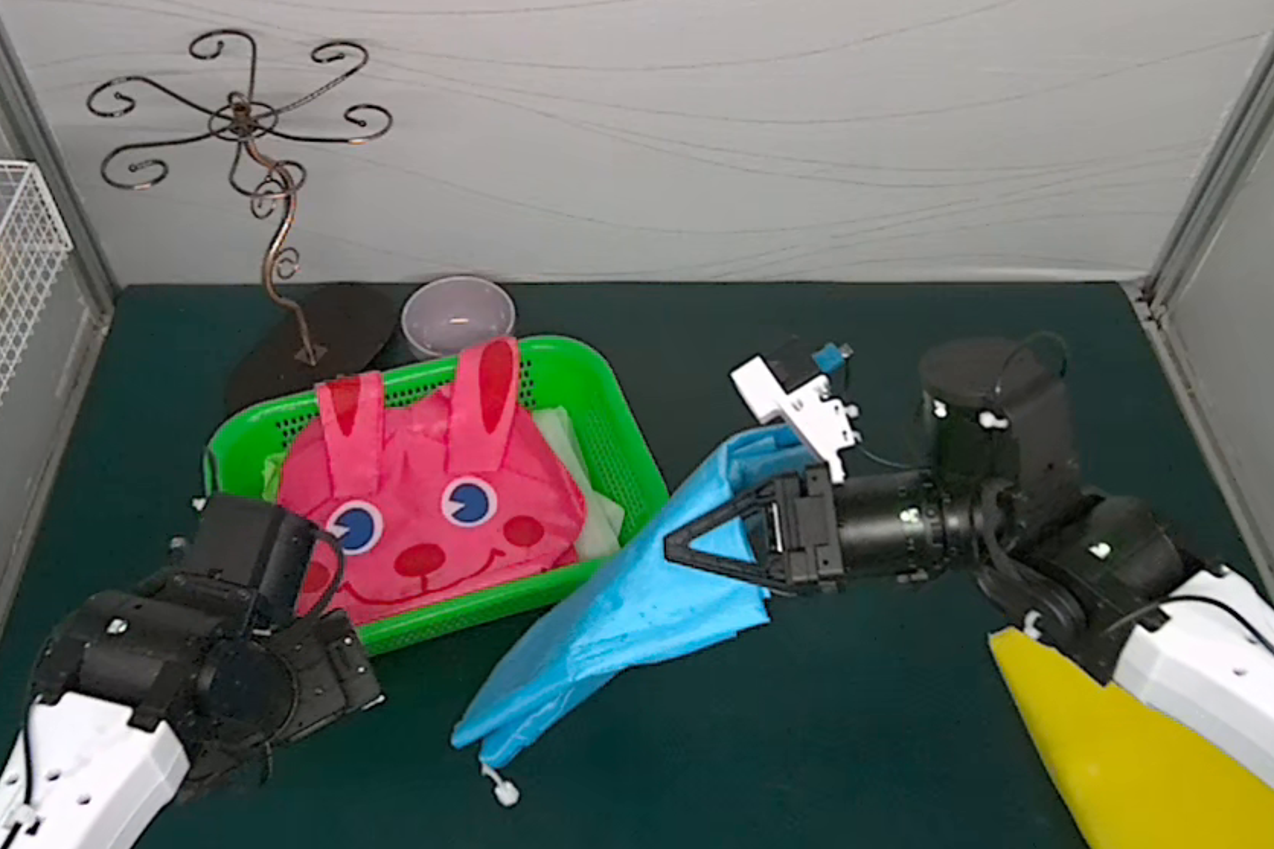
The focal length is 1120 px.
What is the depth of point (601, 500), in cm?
100.4
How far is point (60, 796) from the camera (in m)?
0.472
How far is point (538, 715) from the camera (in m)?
0.669
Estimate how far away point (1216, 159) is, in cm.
112.4
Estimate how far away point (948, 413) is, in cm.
56.7
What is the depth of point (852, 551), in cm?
60.9
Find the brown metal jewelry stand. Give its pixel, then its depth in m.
(250, 128), 0.923 m
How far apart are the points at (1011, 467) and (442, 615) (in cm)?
47.4
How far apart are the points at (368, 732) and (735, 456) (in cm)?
28.6
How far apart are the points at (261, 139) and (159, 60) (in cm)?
15.6
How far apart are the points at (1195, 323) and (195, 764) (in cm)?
113.5
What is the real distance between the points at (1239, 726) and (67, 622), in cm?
54.4
